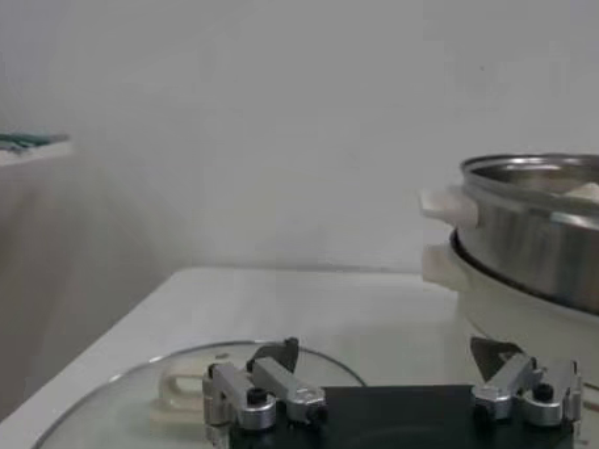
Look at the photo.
the handle located at [448, 205] width, estimated: 4.6 centimetres
